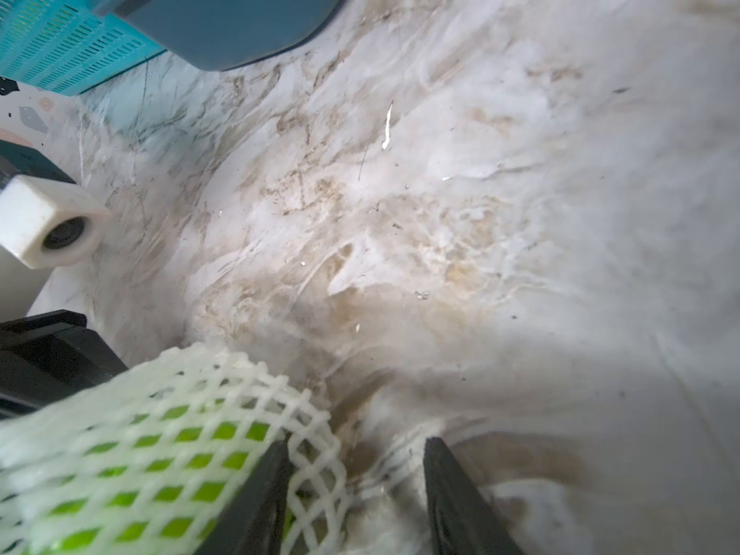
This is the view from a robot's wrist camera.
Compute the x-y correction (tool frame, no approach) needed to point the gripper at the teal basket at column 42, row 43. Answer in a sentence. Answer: 276 mm left and 136 mm up should do it.
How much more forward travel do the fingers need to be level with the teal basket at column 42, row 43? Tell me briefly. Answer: Around 262 mm to go.
